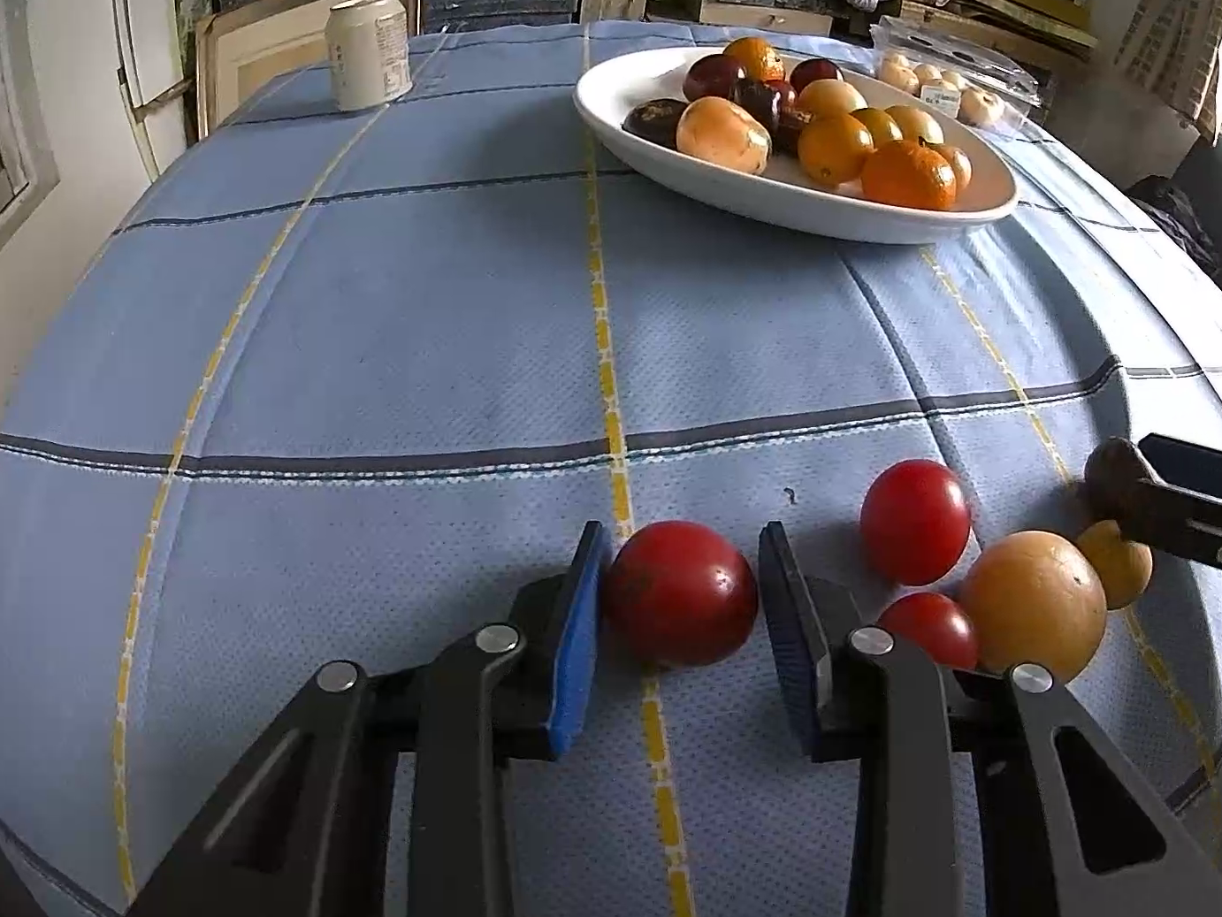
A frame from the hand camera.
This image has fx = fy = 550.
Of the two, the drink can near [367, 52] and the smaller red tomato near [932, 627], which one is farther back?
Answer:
It would be the drink can.
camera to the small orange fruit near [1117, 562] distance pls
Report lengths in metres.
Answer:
0.119 metres, roughly.
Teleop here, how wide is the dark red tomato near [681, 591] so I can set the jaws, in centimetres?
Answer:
I'd estimate 3.1 centimetres.
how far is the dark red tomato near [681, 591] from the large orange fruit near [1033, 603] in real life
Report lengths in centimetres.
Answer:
About 8.4 centimetres, straight-line.
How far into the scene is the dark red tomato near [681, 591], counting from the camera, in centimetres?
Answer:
The depth is 10.2 centimetres.
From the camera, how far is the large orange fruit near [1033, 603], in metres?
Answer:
Looks like 0.103 metres.
